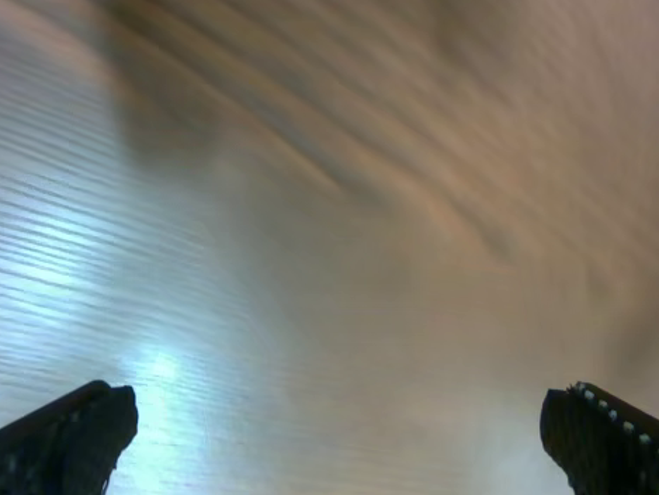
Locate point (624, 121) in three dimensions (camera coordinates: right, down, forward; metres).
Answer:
(0.152, -0.065, 0.229)

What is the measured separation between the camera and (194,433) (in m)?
0.217

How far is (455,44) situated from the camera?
187 mm

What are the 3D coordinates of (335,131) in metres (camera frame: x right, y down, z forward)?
(0.002, -0.047, 0.185)

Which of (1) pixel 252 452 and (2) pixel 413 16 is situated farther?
(1) pixel 252 452

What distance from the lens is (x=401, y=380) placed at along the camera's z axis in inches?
9.70

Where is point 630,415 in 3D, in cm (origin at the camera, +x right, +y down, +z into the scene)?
(5.2, 2.9, 7.7)

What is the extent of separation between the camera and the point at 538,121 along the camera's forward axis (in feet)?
0.700

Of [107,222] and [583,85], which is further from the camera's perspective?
[583,85]

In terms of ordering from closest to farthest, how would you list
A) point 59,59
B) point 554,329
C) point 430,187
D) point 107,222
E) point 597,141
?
point 59,59 < point 107,222 < point 430,187 < point 597,141 < point 554,329

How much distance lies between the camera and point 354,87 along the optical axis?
0.594ft

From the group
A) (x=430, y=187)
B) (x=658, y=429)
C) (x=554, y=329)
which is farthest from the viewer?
(x=554, y=329)

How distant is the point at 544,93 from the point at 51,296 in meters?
0.227

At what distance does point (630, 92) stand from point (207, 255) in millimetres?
220

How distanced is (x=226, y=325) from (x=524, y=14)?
0.186 meters

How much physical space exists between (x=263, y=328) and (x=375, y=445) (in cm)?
10.7

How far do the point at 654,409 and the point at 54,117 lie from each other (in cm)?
42.6

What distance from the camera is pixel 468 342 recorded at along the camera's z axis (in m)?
0.252

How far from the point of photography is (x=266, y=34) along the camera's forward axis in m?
0.164

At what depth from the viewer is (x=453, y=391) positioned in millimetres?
263

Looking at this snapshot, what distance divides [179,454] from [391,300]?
4.95 inches

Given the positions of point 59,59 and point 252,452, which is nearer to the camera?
point 59,59

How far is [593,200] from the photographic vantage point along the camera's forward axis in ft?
0.795
